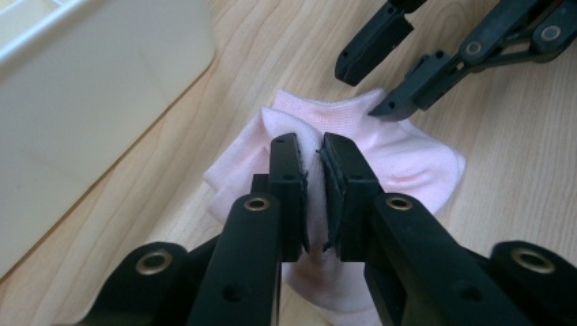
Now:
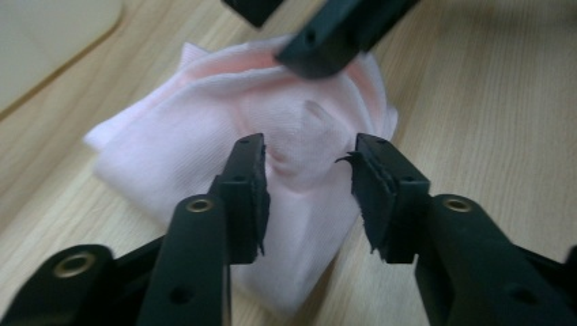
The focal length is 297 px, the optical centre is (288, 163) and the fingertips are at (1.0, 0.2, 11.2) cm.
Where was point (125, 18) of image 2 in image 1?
[216, 57]
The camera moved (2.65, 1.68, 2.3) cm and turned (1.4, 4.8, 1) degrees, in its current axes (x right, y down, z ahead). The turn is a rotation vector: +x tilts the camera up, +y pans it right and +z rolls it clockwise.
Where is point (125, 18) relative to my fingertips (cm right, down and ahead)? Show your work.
Match in image 1: (216, 57)
Lens distortion: small
With the camera's turn undone = (216, 57) rotated by (-1.4, -4.8, -1) degrees = (188, 64)
Shift in x = 188 − 125 = 63 px
Pixels from centre = 188 − 288 = -100 px
Depth = (focal length × move right − pixels from centre × move ahead) / shift = (297 × 2.65 − (-100) × 2.3) / 63 = (787.05 − (-230)) / 63 = 1017.05 / 63 = 16.1 cm
Right of the camera = (x − centre x) × depth / focal length = (125 − 288) × 16.1 / 297 = -8.8 cm
Down from the camera = (y − centre y) × depth / focal length = (18 − 163) × 16.1 / 297 = -7.9 cm
From the fingertips = (right, down, depth) − fingertips = (-8.8, -7.9, 16.1) − (1.0, 0.2, 11.2) = (-9.8, -8.1, 4.9) cm
Between the fingers? no
